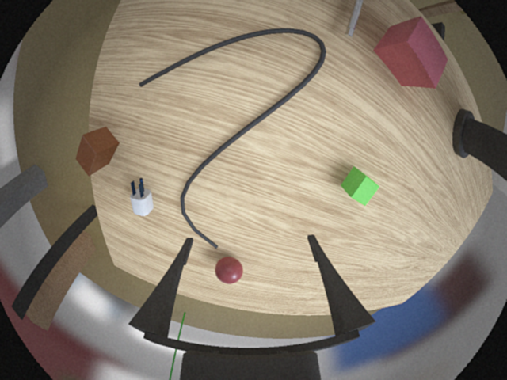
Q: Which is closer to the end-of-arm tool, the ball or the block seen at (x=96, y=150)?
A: The ball sits closer.
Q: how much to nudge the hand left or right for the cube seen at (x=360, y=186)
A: I'd say 0.115m to the right.
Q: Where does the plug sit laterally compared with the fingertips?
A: 0.129m to the left.
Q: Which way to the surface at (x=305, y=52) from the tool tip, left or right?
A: Right for the surface at (x=305, y=52).
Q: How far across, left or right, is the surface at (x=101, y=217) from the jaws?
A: Maybe 0.276m to the left.
